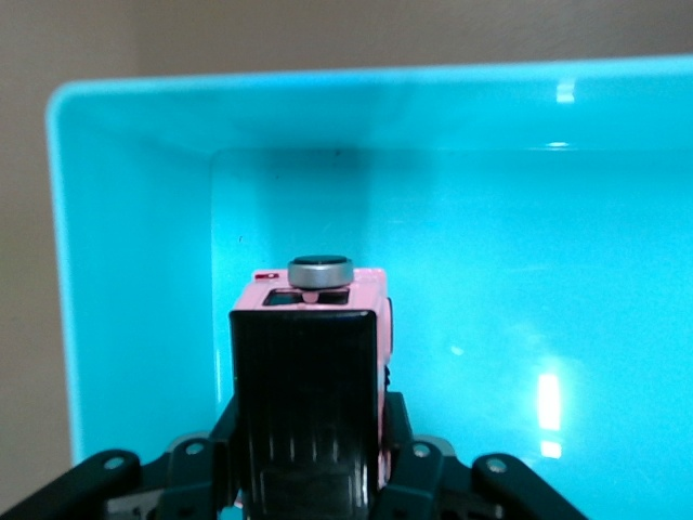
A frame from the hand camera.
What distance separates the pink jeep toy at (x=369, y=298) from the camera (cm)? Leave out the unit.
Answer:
11.4
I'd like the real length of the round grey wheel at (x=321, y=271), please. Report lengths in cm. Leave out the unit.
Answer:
1.9
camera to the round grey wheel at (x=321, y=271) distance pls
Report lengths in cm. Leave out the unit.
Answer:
11.8
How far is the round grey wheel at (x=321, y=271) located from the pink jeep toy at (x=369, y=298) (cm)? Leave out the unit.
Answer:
1.6
